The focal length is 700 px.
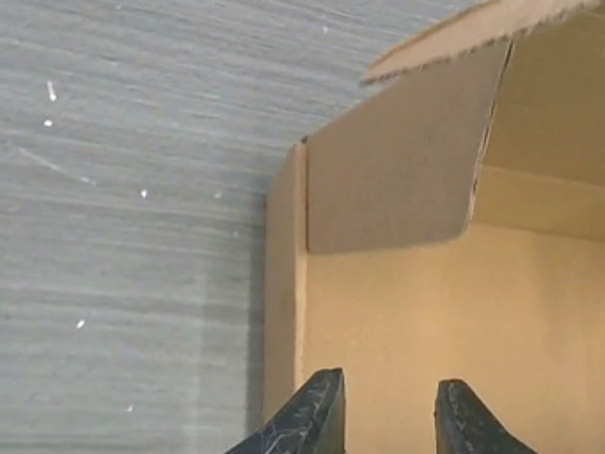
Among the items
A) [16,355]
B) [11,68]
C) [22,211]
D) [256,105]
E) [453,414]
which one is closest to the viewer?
[453,414]

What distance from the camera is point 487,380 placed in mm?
384

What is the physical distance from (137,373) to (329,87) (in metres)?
0.198

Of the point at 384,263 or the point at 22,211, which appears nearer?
the point at 22,211

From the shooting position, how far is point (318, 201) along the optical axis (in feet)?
1.010

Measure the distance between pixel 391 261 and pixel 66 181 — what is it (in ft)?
0.565

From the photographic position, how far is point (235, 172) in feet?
1.261

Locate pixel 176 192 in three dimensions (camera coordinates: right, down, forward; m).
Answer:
(-0.063, -0.017, 0.371)

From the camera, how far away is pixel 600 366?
41.1 centimetres

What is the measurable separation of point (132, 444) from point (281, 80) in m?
0.215

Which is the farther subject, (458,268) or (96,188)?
(458,268)

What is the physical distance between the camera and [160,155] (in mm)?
375

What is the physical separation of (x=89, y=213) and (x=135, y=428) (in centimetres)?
10.6

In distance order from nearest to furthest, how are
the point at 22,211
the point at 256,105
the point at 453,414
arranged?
the point at 453,414
the point at 22,211
the point at 256,105

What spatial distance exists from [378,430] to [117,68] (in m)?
0.233

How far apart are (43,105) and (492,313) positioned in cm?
26.4

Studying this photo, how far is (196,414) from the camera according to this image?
33.3 centimetres

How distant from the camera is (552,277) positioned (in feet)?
1.387

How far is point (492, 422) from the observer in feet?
0.350

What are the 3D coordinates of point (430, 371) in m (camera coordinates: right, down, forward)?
(0.071, 0.080, 0.376)

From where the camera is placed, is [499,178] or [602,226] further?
[602,226]

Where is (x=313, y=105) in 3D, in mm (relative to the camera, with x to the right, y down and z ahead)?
(7, -69, 414)

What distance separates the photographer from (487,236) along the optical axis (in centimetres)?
41.8
